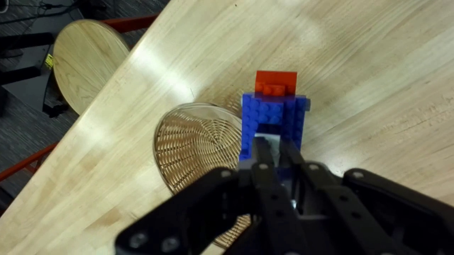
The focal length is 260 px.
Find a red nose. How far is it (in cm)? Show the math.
Pixel: (276, 83)
Edge pixels: (255, 83), (296, 84)
Size in the image = sqrt((296 - 255)^2 + (84 - 83)^2) = 41 px
Actual size ≈ 3.0 cm
Distance = focal length * actual size / size in the image = 260 * 3.0 / 41 = 19.0 cm
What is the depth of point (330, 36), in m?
0.26
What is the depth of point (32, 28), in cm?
140.3
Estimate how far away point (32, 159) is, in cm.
193.3
